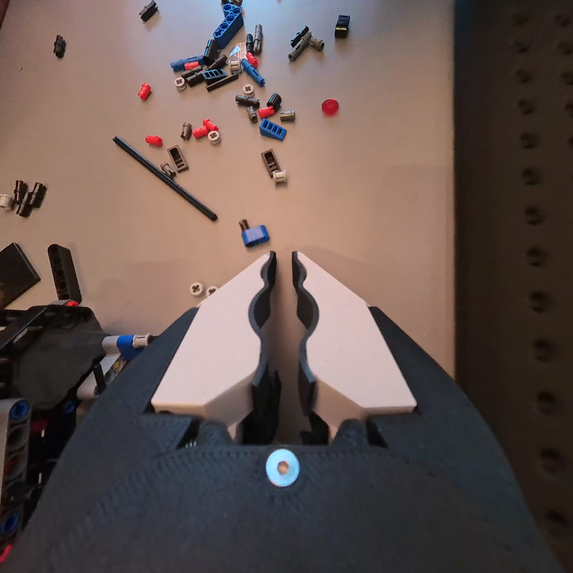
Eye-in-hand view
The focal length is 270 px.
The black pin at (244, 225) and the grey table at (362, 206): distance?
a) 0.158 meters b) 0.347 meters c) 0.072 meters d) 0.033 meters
c
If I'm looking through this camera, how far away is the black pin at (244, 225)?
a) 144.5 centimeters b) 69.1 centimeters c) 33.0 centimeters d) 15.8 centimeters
d
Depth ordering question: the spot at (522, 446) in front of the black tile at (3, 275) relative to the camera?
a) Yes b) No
a
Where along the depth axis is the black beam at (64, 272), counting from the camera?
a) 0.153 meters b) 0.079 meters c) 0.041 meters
a
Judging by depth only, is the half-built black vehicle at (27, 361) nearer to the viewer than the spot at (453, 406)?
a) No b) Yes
a
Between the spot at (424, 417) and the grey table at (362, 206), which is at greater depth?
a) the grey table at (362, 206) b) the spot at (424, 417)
a
